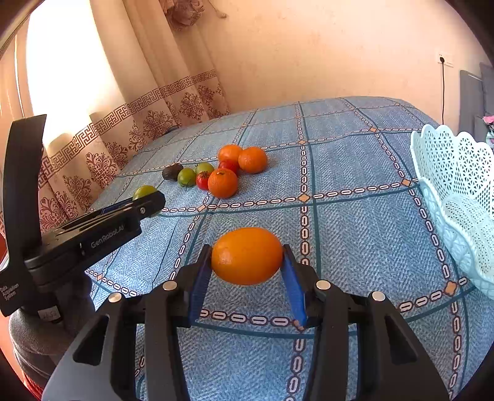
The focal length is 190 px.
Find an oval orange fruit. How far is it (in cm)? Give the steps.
Pixel: (247, 255)
Edges: (211, 256), (282, 256)
Size in the image = 282 - 211 = 71 px
Physical size ≈ 4.1 cm
Depth = focal length × physical size / size in the image = 190 × 4.1 / 71 = 11.0 cm
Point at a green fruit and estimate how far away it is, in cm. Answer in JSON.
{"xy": [186, 176], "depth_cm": 27.6}
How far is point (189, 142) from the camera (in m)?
0.42
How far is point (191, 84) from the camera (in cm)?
71.1
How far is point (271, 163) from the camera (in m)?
0.27
